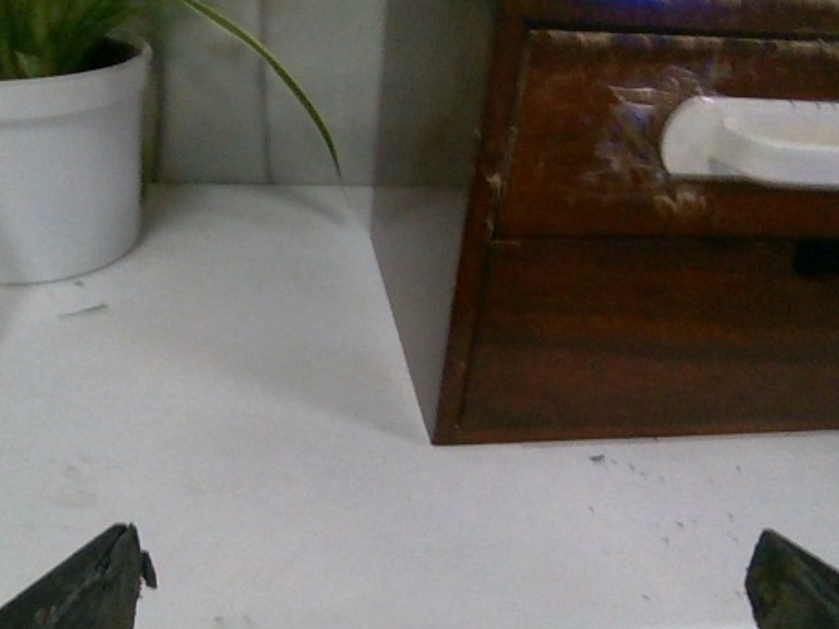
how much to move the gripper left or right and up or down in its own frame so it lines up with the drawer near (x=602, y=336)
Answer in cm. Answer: Right 9.8 centimetres; down 7.0 centimetres.
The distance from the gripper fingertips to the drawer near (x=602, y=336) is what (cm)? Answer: 26.4 centimetres.
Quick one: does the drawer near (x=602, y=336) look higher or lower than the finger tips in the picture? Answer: Higher.
